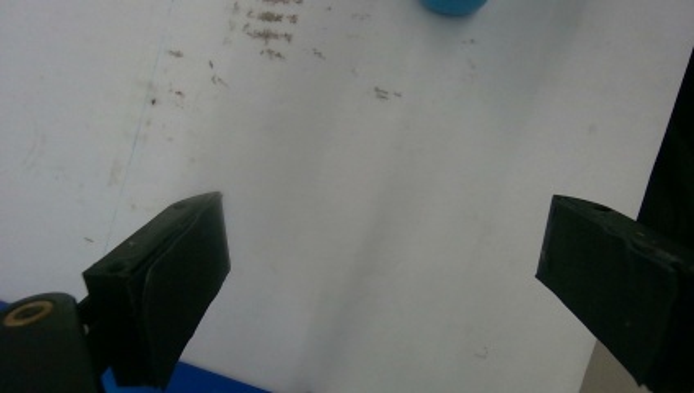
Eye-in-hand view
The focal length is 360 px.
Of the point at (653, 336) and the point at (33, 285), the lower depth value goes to the point at (653, 336).
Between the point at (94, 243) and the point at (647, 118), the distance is 34 cm.
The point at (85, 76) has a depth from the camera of 22 cm.
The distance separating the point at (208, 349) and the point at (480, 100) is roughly 22 cm.
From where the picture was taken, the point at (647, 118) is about 20 cm away.
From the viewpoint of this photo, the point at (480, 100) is 21 cm away.
